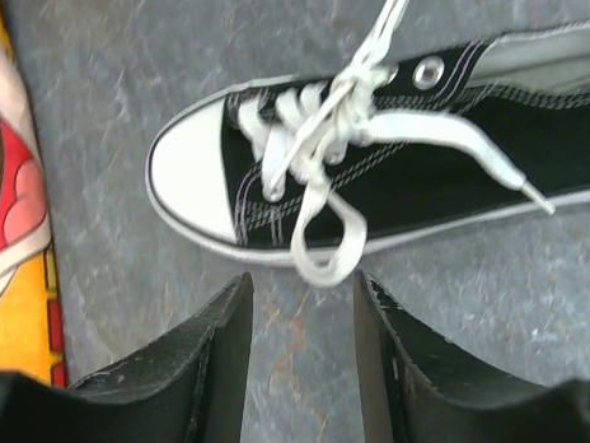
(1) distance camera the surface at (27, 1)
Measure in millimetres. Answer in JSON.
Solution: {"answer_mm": 369}
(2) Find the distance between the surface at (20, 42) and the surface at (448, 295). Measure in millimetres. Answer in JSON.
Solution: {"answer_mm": 348}
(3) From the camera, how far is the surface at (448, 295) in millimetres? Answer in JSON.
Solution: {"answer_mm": 232}
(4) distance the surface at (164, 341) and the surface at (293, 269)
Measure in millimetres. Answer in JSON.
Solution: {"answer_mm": 173}
